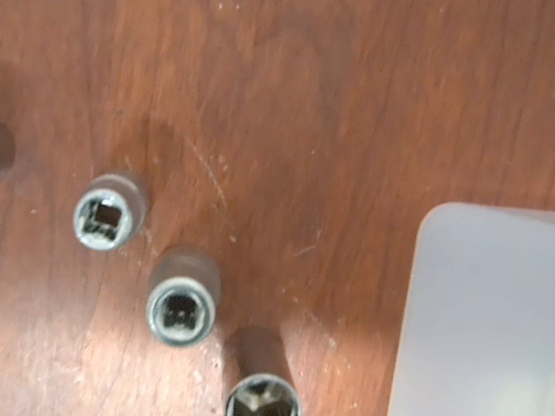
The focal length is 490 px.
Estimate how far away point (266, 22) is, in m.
0.122
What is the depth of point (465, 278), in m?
0.134
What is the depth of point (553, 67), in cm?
12.8
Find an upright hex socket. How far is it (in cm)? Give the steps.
Location: (264, 414)
Edges: (225, 389), (294, 389)
Size in pixels = 294 - 225 = 69 px
True size ~ 1.6 cm
Depth = focal length * true size / size in pixels = 490 * 1.6 / 69 = 11.4 cm
